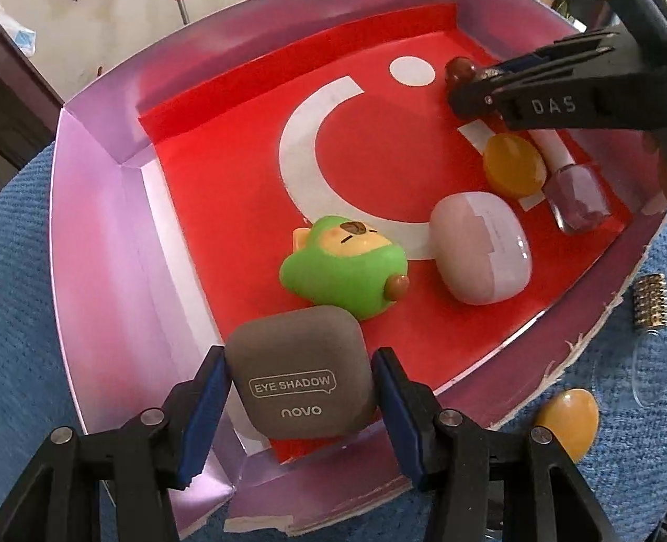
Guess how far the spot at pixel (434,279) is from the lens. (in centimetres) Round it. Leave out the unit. 14
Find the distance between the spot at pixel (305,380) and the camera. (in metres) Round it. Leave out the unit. 0.10
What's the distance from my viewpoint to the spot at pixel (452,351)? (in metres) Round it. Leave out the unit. 0.13
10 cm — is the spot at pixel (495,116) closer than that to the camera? No.
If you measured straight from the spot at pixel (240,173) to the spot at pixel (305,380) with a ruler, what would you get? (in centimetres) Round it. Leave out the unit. 12
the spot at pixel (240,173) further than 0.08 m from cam Yes.
